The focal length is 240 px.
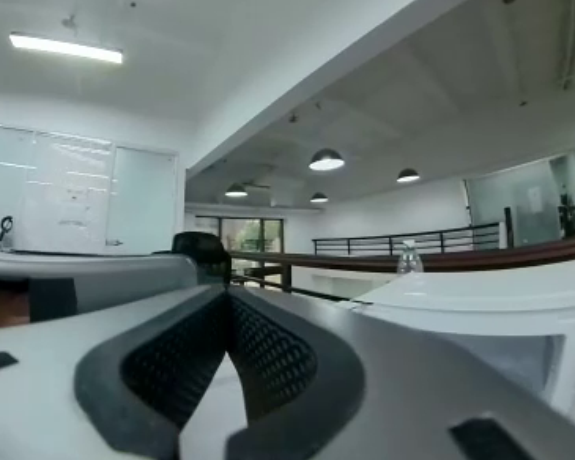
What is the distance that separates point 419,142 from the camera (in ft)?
15.886

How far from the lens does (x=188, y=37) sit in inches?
81.01

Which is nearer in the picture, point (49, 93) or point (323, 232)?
point (49, 93)

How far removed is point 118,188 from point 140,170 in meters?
0.372

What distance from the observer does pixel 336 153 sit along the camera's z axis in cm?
328.6

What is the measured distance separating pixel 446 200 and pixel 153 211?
214.49 inches

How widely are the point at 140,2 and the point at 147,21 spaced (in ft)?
0.834

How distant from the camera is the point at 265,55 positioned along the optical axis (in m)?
1.715

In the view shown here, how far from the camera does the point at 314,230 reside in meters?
6.977

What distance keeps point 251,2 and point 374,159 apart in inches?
180.25

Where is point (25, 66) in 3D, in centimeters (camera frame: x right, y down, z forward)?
(-325.7, -191.9, 137.8)

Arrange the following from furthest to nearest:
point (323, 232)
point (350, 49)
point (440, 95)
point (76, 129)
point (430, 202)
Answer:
point (323, 232) > point (430, 202) > point (440, 95) > point (76, 129) > point (350, 49)

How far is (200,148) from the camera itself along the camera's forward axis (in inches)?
109.14

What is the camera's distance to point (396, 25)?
0.957 metres

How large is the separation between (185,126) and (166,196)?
1080 mm

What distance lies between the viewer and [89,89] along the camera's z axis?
2049 mm

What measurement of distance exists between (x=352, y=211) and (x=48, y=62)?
266.96 inches

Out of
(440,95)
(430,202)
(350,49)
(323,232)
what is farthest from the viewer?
(323,232)

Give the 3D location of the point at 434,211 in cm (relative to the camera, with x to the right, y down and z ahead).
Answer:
(315.3, -27.3, 496.2)

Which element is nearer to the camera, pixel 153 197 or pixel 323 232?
pixel 153 197

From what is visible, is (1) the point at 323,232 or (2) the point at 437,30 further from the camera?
(1) the point at 323,232

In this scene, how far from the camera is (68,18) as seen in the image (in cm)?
84.6

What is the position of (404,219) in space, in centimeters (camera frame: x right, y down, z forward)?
(265.3, -15.9, 541.1)
